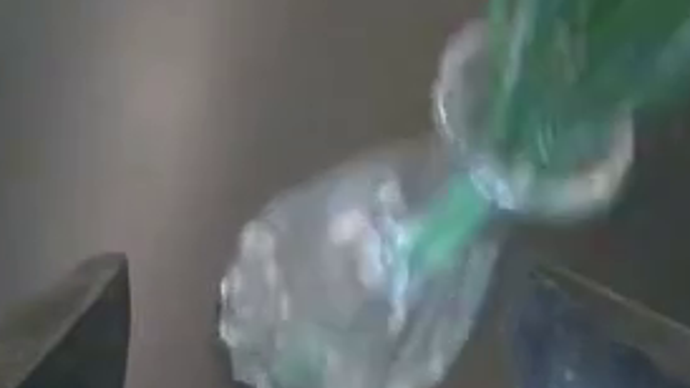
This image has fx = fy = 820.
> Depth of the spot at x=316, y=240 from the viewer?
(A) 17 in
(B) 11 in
(B)
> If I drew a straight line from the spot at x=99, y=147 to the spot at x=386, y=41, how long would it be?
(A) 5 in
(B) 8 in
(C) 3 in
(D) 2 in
(A)
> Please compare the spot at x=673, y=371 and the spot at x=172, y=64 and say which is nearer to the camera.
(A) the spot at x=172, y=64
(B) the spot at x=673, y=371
(B)
